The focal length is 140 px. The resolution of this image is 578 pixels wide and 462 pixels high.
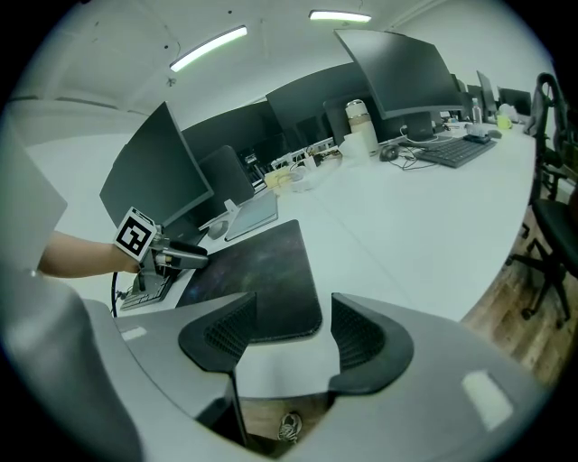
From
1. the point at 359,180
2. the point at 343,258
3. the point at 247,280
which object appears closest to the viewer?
the point at 343,258

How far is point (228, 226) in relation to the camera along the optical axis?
0.422 metres

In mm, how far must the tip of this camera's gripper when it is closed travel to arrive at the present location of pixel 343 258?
83

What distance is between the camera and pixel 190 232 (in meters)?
0.465

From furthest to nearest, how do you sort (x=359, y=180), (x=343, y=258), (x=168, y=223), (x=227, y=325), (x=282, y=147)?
1. (x=282, y=147)
2. (x=168, y=223)
3. (x=359, y=180)
4. (x=343, y=258)
5. (x=227, y=325)

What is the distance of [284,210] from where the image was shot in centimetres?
33.5

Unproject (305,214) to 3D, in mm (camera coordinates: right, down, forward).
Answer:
(32, -29, 276)

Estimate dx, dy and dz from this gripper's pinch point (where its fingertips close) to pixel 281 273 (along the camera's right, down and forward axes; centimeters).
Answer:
(-0.4, 0.5, 6.1)

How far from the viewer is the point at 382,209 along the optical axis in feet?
0.606

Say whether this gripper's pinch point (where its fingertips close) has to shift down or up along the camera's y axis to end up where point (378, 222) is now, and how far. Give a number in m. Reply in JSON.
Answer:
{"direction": "up", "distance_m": 0.061}

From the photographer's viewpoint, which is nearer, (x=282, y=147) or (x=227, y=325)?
(x=227, y=325)

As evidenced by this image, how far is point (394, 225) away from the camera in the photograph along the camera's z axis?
152mm

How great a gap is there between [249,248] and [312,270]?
14.2 centimetres

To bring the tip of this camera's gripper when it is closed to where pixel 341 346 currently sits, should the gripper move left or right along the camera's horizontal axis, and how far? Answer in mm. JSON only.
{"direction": "right", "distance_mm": 47}

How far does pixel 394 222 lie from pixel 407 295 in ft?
0.335

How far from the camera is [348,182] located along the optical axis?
31.6cm

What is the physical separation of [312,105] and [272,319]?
859 millimetres

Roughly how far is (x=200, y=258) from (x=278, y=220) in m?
0.190

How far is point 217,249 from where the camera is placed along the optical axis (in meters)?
0.321

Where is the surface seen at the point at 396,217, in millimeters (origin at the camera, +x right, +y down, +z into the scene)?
(146, -14, 159)

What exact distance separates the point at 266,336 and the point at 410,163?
1.484 feet

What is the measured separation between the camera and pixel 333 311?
0.098m

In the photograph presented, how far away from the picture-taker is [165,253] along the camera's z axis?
0.203m

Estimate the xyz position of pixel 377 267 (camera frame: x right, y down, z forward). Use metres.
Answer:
(0.089, 0.040, 0.121)

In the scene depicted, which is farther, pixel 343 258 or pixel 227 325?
pixel 343 258

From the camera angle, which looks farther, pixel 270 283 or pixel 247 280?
pixel 247 280
